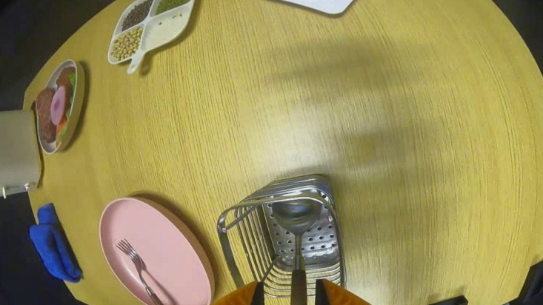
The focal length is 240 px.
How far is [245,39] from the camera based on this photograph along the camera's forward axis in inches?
10.04

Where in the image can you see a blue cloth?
[53,253]

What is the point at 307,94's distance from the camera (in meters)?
0.237

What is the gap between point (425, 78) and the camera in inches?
7.95

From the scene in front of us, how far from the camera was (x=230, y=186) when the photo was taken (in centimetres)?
25.8

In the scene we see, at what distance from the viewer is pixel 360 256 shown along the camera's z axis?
21.5cm

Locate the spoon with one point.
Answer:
(295, 213)

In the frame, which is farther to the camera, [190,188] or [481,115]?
[190,188]

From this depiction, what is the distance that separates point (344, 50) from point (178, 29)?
0.213 m

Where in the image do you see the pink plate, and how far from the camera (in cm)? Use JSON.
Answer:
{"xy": [175, 239], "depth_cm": 26.8}

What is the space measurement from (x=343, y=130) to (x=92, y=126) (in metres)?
0.382

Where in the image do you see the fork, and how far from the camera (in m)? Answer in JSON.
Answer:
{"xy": [142, 273], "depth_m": 0.286}

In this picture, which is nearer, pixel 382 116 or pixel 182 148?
pixel 382 116

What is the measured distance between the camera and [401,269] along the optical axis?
199 mm

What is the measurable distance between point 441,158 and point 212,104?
250 mm

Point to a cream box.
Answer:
[12, 152]

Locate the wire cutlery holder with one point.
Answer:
(242, 239)

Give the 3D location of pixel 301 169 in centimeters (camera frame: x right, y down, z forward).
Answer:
(3.0, 1.8, 23.6)

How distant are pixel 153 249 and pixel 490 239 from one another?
42.5 centimetres

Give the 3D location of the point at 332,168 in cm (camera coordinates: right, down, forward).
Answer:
(5.8, 1.7, 22.8)

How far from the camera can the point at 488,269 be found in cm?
16.3

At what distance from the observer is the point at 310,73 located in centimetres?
23.6
